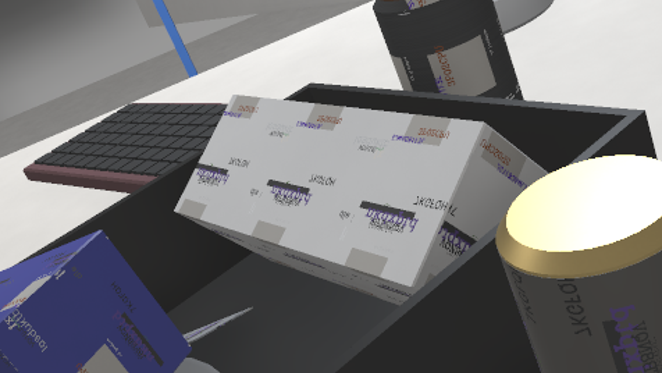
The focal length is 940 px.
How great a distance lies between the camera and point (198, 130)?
805 mm

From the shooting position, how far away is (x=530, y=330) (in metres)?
0.24

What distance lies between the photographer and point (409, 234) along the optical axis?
1.252 ft

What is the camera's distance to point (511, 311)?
36.4 cm

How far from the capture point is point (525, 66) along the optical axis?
0.71m

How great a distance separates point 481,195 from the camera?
38.2cm

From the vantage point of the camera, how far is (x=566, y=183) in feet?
0.81

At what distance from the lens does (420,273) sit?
36.8cm

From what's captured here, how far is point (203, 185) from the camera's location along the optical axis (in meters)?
0.52

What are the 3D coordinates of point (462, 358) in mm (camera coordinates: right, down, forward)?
(50, 65, 351)
